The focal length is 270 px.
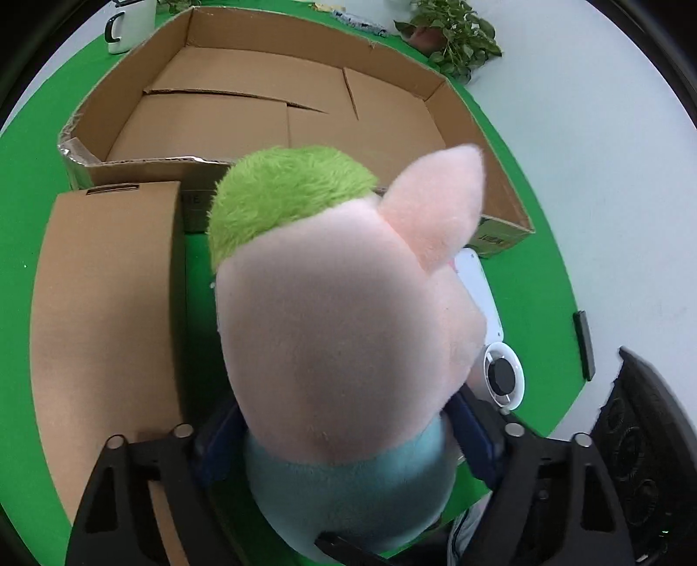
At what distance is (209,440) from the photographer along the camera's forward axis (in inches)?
2.50

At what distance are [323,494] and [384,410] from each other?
0.115ft

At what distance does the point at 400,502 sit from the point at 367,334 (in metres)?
0.059

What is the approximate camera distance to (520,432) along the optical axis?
60 millimetres

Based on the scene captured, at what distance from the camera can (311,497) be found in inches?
2.58

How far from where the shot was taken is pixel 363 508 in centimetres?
6.6

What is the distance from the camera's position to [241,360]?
0.064 m

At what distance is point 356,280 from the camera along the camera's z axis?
0.061 meters

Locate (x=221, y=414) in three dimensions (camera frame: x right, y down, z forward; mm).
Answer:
(-41, 37, 75)

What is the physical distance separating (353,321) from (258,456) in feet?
0.178

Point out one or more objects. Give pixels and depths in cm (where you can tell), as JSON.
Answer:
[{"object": "large open cardboard box", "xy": [479, 139]}, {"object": "plush pig", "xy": [348, 314], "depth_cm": 6.1}, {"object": "closed brown box", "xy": [109, 304]}, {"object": "green mat", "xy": [536, 304]}, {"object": "mug", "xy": [130, 26]}]

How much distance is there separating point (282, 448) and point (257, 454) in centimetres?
1.4

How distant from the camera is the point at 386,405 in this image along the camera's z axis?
6.3 centimetres

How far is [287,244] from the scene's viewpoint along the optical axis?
0.063 meters

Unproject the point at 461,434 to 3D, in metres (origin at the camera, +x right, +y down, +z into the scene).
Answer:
(0.037, 0.044, 0.075)
